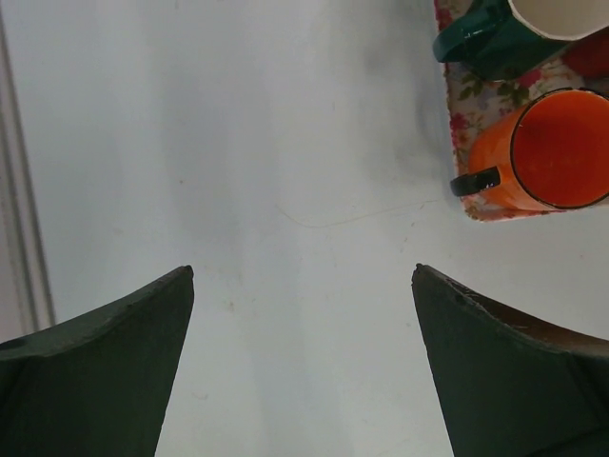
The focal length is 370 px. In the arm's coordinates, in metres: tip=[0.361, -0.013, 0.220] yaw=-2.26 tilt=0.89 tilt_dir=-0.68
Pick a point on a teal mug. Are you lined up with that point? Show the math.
Teal mug: pixel (501, 38)
Spot straight below the gripper: (309, 251)
Gap right in the image ≈ 0.138 m
Gap up in the image ≈ 0.154 m
Image right, in the arm's axes = (cos(yaw), sin(yaw)) = (cos(-2.26), sin(-2.26)) = (-0.636, -0.772)
Image up, in the arm's axes = (-sin(yaw), cos(yaw)) = (0.772, -0.636)
Move = gap right * image right + gap up * image up = 0.138 * (-0.636, -0.772) + 0.154 * (0.772, -0.636) = (0.031, -0.204) m
New position = tip + move = (0.361, -0.013) + (0.031, -0.204) = (0.392, -0.217) m
Length of the move = sqrt(0.031^2 + (-0.204)^2) = 0.206 m
Lined up (within 0.02 m)? 0.206 >= 0.02, so no
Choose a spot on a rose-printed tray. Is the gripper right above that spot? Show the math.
Rose-printed tray: pixel (477, 102)
Spot straight below the gripper: (309, 251)
Gap right in the image ≈ 0.158 m
Gap up in the image ≈ 0.140 m
Image right, in the arm's axes = (cos(yaw), sin(yaw)) = (cos(-2.26), sin(-2.26)) = (-0.636, -0.772)
Image up, in the arm's axes = (-sin(yaw), cos(yaw)) = (0.772, -0.636)
Move = gap right * image right + gap up * image up = 0.158 * (-0.636, -0.772) + 0.140 * (0.772, -0.636) = (0.008, -0.211) m
New position = tip + move = (0.361, -0.013) + (0.008, -0.211) = (0.369, -0.224) m
Length of the move = sqrt(0.008^2 + (-0.211)^2) = 0.211 m
Lined up (within 0.02 m)? 0.211 >= 0.02, so no
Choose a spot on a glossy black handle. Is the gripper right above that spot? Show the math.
Glossy black handle: pixel (466, 185)
Spot straight below the gripper: (309, 251)
Gap right in the image ≈ 0.122 m
Gap up in the image ≈ 0.054 m
Image right, in the arm's axes = (cos(yaw), sin(yaw)) = (cos(-2.26), sin(-2.26)) = (-0.636, -0.772)
Image up, in the arm's axes = (-sin(yaw), cos(yaw)) = (0.772, -0.636)
Move = gap right * image right + gap up * image up = 0.122 * (-0.636, -0.772) + 0.054 * (0.772, -0.636) = (-0.036, -0.129) m
New position = tip + move = (0.361, -0.013) + (-0.036, -0.129) = (0.325, -0.142) m
Length of the move = sqrt((-0.036)^2 + (-0.129)^2) = 0.134 m
Lined up (within 0.02 m)? 0.134 >= 0.02, so no
